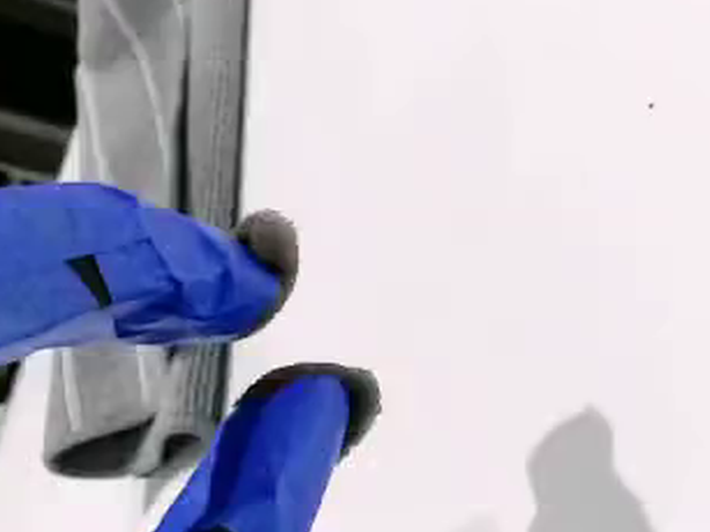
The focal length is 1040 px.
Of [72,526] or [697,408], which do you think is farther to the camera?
[72,526]

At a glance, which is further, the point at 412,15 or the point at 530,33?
the point at 412,15

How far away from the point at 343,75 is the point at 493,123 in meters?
0.08

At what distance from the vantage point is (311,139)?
0.873ft

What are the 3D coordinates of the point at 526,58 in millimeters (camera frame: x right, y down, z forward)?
(29, -36, 178)

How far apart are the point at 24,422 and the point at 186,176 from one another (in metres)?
0.28

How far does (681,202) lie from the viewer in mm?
135

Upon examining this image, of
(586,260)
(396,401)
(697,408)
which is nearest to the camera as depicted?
(697,408)

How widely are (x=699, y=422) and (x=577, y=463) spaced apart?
0.02m

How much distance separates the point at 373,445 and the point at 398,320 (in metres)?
0.02

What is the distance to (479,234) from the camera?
0.591ft

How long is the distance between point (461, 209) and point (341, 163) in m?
0.06

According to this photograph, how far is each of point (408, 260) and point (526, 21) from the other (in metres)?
0.05

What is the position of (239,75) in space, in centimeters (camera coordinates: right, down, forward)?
(-3.7, -6.1, 33.9)

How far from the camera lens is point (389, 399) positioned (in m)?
0.20

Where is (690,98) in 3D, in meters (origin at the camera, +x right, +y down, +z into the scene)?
(0.045, -0.022, 0.138)

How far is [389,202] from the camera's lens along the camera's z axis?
0.709ft

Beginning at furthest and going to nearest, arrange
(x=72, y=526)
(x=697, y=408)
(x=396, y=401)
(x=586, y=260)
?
(x=72, y=526) → (x=396, y=401) → (x=586, y=260) → (x=697, y=408)

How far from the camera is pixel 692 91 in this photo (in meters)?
0.14

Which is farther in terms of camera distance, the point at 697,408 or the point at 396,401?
the point at 396,401

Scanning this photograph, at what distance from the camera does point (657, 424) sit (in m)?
0.13

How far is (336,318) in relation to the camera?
22.9 centimetres

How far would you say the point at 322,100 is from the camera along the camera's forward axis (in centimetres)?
26.5
